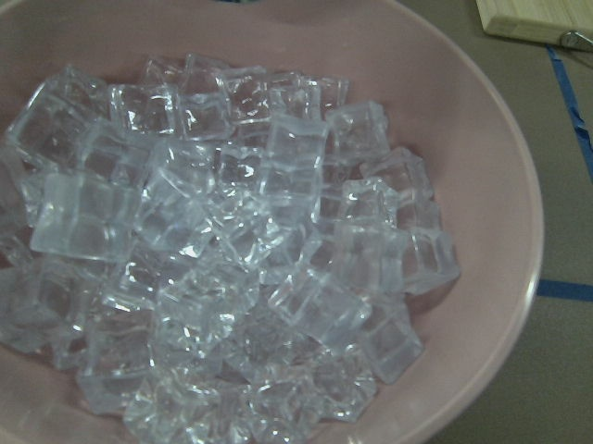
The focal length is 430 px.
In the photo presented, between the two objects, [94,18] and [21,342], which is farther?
[94,18]

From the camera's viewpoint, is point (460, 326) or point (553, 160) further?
point (553, 160)

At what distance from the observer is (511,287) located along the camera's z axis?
0.466ft

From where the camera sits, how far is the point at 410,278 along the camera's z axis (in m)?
0.17

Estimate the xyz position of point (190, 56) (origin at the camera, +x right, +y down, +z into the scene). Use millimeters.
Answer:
(-50, -80, 205)

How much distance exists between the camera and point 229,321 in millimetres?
157

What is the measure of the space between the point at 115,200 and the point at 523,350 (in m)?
0.21

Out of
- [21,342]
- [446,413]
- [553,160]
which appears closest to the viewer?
[446,413]

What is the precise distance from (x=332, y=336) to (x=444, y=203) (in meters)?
0.08

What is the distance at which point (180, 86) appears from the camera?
20.1 centimetres

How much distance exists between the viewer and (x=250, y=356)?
0.512 feet

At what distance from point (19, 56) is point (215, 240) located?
0.328 feet

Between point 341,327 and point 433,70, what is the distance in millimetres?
118

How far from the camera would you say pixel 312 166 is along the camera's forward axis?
0.19 meters

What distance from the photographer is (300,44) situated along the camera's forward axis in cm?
21.1

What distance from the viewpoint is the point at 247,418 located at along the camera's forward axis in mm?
147

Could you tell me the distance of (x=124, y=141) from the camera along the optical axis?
0.18m

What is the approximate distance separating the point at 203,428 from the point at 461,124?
6.15 inches

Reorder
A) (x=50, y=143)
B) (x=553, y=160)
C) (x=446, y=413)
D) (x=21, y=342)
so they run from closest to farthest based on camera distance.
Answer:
(x=446, y=413) → (x=21, y=342) → (x=50, y=143) → (x=553, y=160)

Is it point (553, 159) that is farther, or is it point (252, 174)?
point (553, 159)

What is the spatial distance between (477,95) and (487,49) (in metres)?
0.20

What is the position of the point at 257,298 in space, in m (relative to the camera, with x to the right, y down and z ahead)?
(-0.015, 0.028, 0.161)

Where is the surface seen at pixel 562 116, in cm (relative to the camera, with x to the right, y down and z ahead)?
(19.4, -7.9, 31.4)
